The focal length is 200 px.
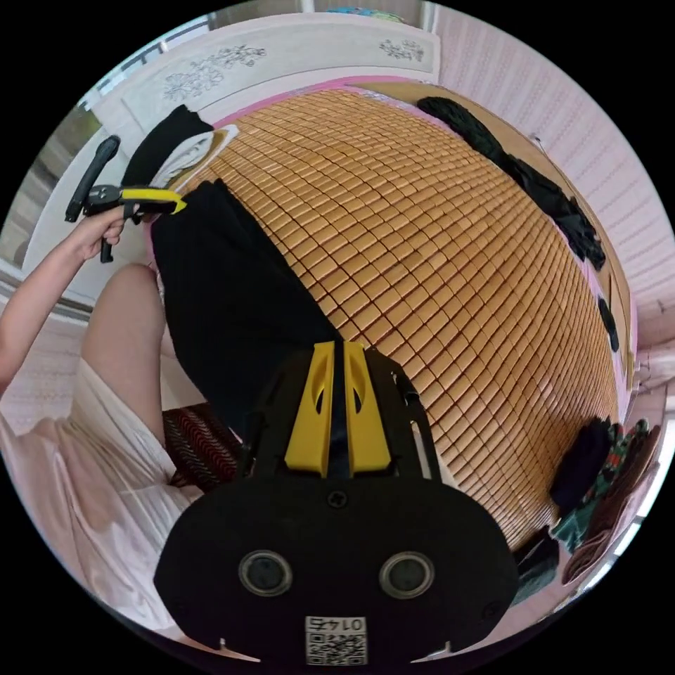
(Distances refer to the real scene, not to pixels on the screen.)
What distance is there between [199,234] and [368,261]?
35.9cm

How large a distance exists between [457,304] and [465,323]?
0.118 feet

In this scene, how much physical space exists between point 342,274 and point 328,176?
0.260m

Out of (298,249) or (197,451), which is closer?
(298,249)

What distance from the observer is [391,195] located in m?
0.337

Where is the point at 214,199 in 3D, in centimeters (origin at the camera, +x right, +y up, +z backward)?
(-29.0, 33.9, -33.1)

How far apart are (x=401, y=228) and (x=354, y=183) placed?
0.152 m

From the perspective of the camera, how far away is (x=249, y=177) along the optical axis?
13.72 inches

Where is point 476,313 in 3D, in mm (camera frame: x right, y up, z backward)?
(251, 57, -310)

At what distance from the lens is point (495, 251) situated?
32.2cm

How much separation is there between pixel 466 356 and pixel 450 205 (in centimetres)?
33.2

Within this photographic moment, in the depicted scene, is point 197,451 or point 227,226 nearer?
point 227,226

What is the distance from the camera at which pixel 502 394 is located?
0.940ft

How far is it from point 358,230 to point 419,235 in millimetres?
118

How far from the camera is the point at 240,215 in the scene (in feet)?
1.067

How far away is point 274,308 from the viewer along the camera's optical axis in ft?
0.977

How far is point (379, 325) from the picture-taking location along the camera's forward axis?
30.3cm

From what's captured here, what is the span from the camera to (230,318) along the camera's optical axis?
29.5 cm

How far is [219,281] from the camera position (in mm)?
303

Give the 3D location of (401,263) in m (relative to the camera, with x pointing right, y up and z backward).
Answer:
(0.107, 0.142, -0.318)
